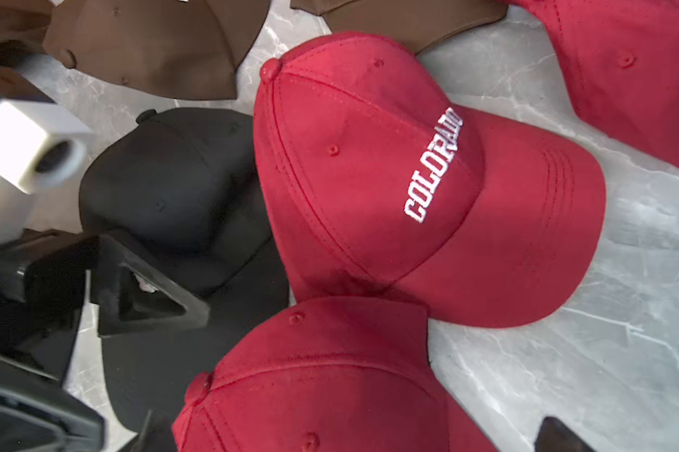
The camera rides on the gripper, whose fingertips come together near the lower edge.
the red COLORADO cap at (435, 204) range from camera: 230 millimetres
